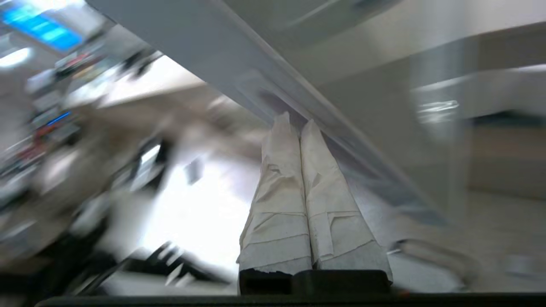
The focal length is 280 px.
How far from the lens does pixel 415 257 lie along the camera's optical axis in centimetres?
98.1

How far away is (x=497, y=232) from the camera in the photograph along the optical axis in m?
0.965

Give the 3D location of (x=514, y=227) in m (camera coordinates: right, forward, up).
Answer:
(0.823, 0.940, -0.250)

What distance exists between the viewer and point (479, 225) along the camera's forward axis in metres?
1.005

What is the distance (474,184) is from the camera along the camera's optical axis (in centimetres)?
98.1

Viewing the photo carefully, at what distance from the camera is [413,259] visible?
3.192ft

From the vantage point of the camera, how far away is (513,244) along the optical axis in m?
0.927

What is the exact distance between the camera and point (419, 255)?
98.5 cm

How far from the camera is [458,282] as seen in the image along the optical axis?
0.874 m

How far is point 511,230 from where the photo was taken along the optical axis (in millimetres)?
940
